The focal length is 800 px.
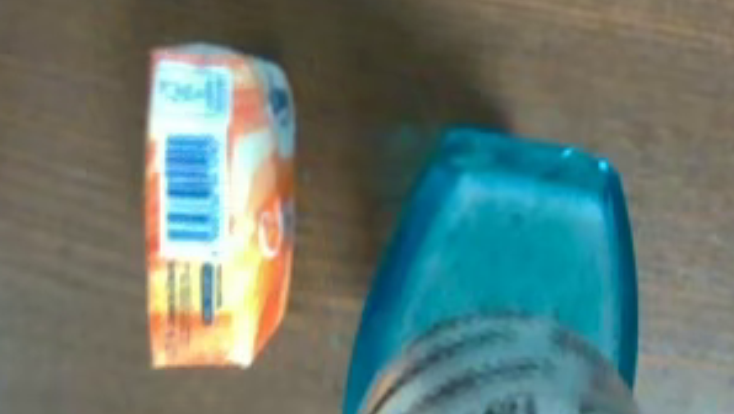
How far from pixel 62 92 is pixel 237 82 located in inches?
3.22

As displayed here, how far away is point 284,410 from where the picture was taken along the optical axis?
9.61 inches

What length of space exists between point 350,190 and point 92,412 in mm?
105

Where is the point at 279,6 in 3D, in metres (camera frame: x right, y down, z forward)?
(-0.025, -0.058, 0.232)

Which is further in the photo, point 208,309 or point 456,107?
point 456,107

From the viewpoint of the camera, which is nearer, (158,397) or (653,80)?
(653,80)

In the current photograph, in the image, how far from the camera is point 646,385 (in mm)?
235

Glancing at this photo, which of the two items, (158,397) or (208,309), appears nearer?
(208,309)

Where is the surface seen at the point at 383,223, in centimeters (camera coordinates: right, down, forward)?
(0.5, 0.5, 23.6)

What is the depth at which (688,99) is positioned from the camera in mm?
226

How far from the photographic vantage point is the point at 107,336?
246 millimetres

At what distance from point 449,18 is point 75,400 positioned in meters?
0.161

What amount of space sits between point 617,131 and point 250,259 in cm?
11.2

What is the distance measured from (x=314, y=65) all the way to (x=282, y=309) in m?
0.071

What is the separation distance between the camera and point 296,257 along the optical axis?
23.9 centimetres

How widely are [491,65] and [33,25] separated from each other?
136 millimetres

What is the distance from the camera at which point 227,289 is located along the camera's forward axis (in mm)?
189

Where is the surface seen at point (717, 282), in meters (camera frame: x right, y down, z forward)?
(0.103, 0.022, 0.231)

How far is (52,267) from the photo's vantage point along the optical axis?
245 mm

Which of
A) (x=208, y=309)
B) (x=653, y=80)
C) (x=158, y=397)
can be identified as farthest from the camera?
(x=158, y=397)

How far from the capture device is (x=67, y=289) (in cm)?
24.5

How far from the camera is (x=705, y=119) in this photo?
0.226m

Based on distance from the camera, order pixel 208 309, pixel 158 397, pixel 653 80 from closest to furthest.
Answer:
1. pixel 208 309
2. pixel 653 80
3. pixel 158 397
